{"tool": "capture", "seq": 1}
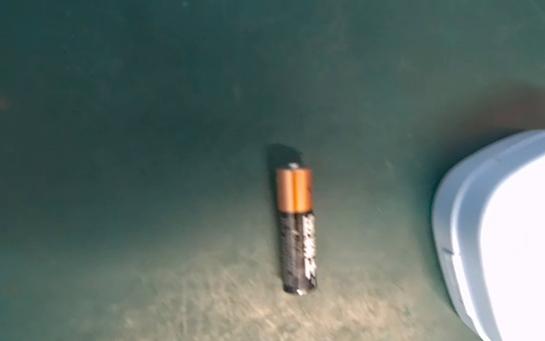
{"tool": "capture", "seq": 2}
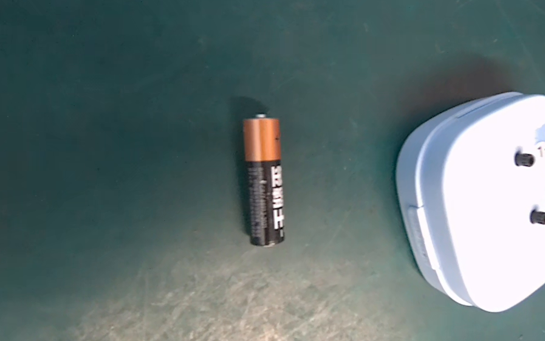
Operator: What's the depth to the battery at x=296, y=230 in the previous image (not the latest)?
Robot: 166 millimetres
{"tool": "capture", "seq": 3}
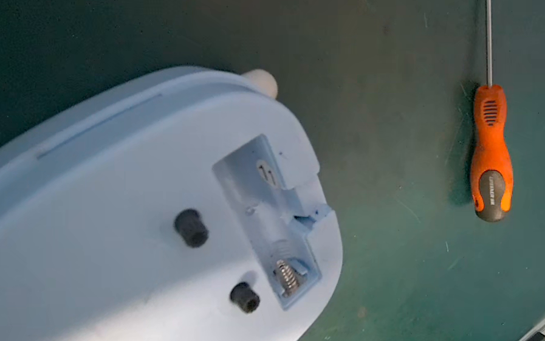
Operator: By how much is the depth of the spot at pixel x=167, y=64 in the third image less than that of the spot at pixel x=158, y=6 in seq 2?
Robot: 27 millimetres
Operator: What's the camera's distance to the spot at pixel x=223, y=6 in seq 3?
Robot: 137 millimetres
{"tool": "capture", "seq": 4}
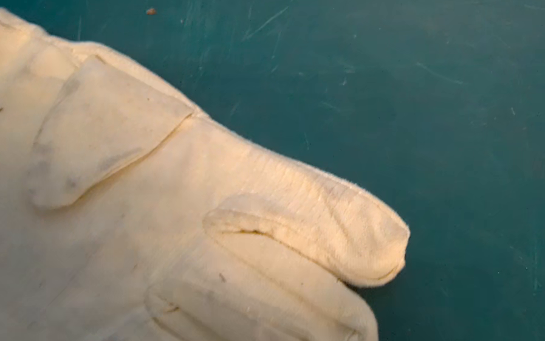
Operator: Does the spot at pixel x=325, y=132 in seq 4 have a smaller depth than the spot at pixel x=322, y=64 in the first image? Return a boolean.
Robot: False
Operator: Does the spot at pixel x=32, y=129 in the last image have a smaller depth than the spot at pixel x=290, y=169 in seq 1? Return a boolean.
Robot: False
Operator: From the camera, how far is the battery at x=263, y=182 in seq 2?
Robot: 169 millimetres
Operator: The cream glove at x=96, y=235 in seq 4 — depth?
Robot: 189 millimetres
